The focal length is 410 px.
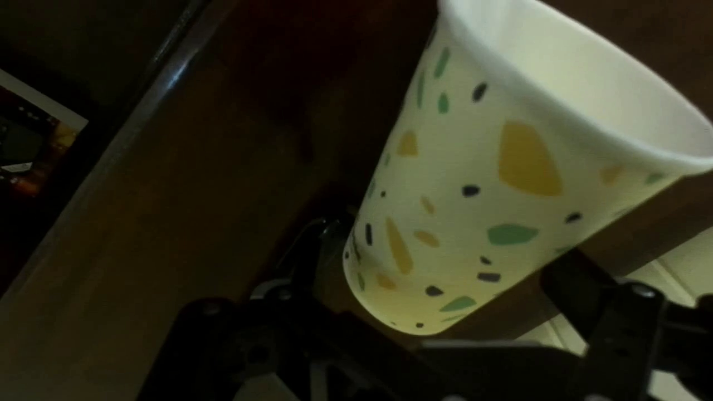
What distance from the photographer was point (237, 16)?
0.449 ft

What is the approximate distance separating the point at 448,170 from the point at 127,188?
138mm

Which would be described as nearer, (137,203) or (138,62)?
(137,203)

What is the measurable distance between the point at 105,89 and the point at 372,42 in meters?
0.365

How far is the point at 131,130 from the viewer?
0.523 ft

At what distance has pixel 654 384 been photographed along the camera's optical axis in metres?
0.243

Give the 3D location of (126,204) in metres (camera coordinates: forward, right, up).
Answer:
(0.179, -0.102, -0.001)

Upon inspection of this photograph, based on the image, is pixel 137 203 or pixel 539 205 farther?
pixel 137 203

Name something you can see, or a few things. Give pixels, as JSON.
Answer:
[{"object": "white speckled coffee cup", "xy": [445, 167]}]

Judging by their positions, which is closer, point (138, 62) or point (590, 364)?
point (590, 364)

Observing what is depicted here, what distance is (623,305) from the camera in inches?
4.13

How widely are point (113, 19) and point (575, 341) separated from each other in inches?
18.07

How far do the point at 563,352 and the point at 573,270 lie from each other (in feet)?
0.168

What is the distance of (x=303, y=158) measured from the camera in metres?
0.176

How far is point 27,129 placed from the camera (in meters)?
0.365

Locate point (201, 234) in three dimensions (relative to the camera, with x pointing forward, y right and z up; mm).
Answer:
(195, -75, -15)

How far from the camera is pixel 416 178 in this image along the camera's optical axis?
119 mm

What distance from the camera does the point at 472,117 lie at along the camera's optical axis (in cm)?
9.6
